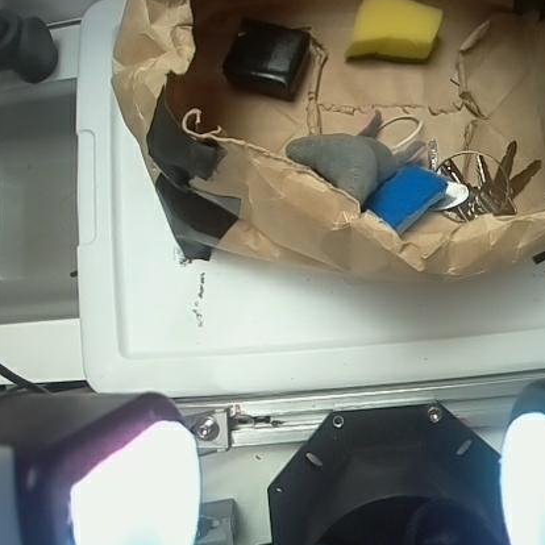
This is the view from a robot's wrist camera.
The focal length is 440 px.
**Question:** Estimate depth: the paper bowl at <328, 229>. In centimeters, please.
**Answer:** Its depth is about 17.9 cm.

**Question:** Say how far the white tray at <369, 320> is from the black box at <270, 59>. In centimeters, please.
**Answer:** Roughly 18.5 cm in a straight line.

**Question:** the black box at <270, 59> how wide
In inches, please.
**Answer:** I'd put it at 2.0 in.

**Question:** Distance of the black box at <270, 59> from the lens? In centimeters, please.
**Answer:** I'd estimate 28.4 cm.

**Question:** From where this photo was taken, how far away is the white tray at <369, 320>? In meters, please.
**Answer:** About 0.289 m from the camera.

